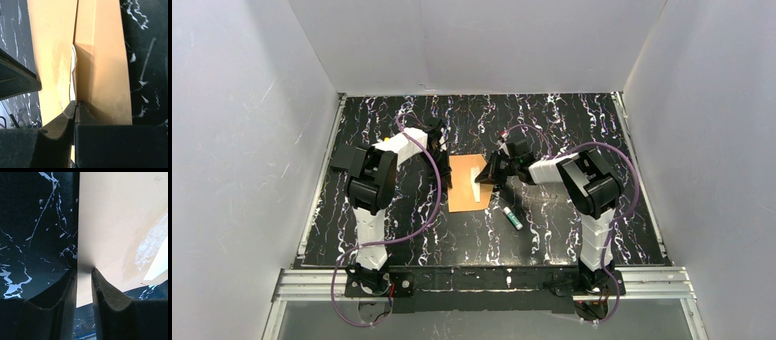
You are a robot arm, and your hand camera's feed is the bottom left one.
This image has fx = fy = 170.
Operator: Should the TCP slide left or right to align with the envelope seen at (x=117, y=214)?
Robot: right
